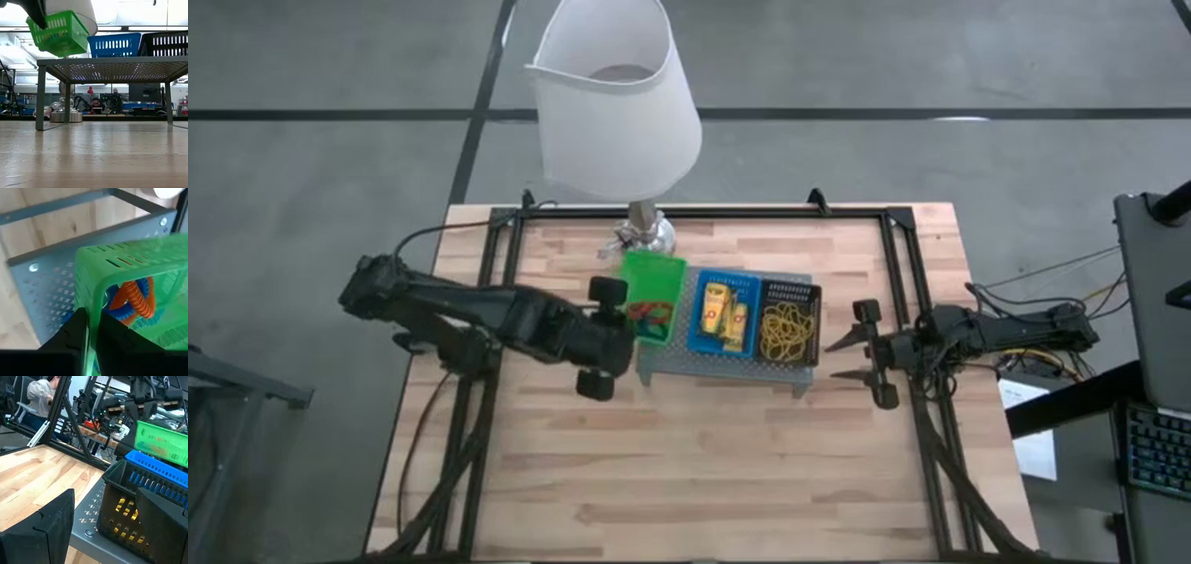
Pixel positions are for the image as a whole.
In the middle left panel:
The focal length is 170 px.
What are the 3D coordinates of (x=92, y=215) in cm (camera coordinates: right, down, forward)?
(-0.3, -12.6, 32.3)

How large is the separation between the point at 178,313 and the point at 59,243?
0.477ft

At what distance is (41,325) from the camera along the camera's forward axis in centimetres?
21.9

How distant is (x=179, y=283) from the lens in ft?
0.593

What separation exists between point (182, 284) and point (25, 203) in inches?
9.18

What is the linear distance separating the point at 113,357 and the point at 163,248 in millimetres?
67

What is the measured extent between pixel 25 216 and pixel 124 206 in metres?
0.199

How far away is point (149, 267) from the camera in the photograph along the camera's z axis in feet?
0.264

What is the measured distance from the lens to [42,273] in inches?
6.62

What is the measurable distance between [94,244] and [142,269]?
0.364 feet

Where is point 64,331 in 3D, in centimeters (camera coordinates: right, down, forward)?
(-1.2, 2.1, 7.0)

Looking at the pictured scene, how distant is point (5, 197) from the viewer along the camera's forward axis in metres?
0.225

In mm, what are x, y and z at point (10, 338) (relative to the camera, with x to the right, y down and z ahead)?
(-209, 142, 405)

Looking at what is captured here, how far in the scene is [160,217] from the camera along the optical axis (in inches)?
8.61

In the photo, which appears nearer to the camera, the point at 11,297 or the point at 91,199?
the point at 91,199

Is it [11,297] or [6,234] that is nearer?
[6,234]

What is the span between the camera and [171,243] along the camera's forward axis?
10.8cm

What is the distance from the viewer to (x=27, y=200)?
0.799 ft

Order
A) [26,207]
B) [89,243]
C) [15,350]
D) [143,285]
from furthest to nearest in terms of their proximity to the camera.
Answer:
[26,207] → [89,243] → [143,285] → [15,350]

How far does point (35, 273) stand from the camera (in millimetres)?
163

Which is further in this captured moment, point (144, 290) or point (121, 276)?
point (144, 290)

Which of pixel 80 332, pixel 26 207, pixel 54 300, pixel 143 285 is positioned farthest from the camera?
pixel 26 207

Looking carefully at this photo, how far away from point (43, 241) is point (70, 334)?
262 millimetres
